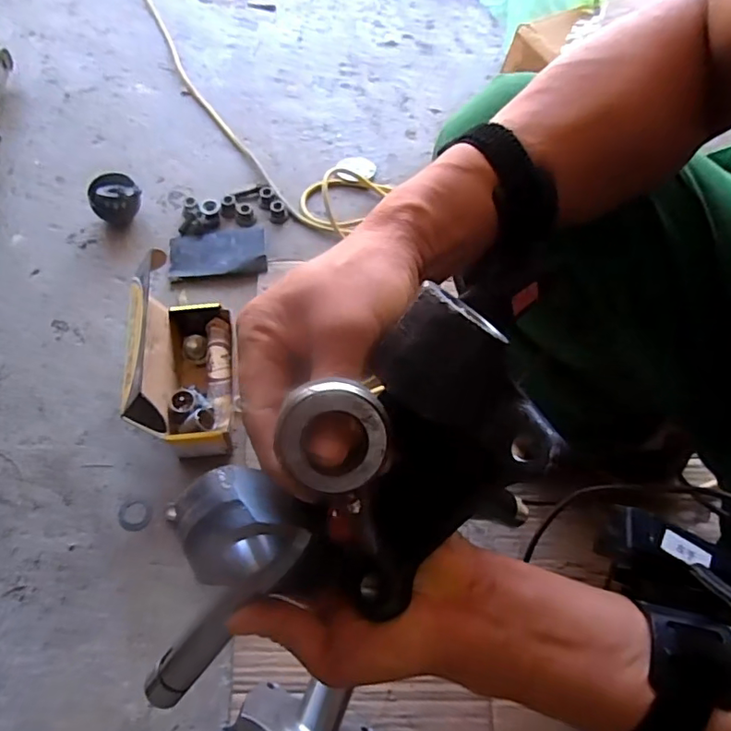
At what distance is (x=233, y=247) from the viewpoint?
77.5 centimetres

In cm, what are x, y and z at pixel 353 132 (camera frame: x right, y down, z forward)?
(-2.6, -38.0, 92.5)

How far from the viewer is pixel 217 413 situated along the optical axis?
2.052 feet

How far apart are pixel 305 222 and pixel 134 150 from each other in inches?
12.01

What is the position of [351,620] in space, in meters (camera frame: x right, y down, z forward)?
(-0.008, 0.127, 0.266)

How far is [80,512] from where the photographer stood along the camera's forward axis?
1.953ft

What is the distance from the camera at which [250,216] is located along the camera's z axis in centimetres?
80.9

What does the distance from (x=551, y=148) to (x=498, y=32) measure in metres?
0.922

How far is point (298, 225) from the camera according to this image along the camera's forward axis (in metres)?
0.811

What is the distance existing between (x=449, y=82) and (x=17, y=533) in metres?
0.971

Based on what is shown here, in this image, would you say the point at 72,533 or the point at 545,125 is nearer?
the point at 545,125

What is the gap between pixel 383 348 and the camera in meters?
0.239

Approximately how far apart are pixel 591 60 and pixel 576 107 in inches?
1.10

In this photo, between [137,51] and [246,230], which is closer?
[246,230]

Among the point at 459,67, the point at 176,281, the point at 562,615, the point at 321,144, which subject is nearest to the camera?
the point at 562,615

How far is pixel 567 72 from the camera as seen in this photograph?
0.311 metres

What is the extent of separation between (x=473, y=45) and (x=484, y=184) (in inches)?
36.22

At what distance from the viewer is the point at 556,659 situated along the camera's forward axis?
0.255m

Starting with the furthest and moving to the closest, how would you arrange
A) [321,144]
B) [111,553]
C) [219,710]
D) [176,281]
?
[321,144], [176,281], [111,553], [219,710]

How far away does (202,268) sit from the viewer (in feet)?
2.495

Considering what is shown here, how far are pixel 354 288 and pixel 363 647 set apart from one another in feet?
0.561

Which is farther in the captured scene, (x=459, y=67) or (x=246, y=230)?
(x=459, y=67)

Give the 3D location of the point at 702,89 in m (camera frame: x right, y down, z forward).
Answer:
(0.176, -0.144, 0.316)
